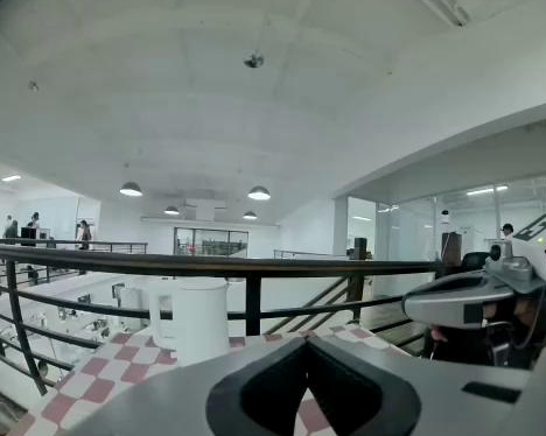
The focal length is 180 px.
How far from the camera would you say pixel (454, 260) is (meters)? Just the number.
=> 0.98
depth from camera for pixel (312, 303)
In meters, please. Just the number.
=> 2.15
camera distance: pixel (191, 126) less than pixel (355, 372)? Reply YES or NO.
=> NO
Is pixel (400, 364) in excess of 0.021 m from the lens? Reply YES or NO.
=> YES
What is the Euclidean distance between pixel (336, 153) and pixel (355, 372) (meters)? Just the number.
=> 3.51
